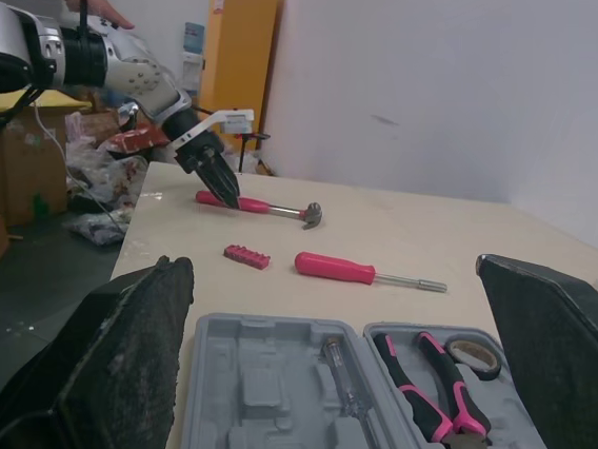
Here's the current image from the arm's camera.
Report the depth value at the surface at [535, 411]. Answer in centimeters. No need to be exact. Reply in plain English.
The range from the camera to the surface at [535, 411] is 8 cm.
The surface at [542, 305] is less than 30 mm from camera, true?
No.
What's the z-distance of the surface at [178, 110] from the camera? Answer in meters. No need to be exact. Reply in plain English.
From the viewpoint of this photo, the surface at [178, 110] is 0.51 m away.
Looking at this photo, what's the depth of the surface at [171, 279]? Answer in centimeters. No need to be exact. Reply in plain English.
The z-distance from the camera to the surface at [171, 279] is 9 cm.
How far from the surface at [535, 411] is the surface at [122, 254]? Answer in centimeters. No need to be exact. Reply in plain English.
The straight-line distance between the surface at [122, 254] and the surface at [535, 411] is 39 cm.
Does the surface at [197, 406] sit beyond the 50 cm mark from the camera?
No.
